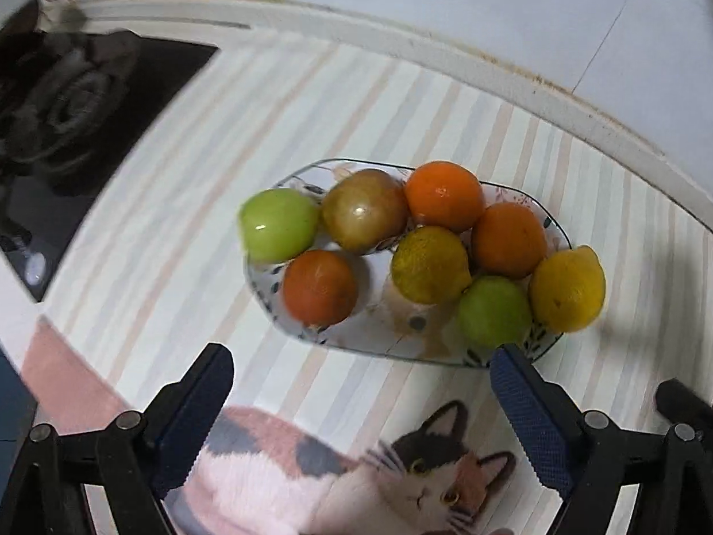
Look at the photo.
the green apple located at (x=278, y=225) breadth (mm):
58
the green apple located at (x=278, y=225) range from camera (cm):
24.0
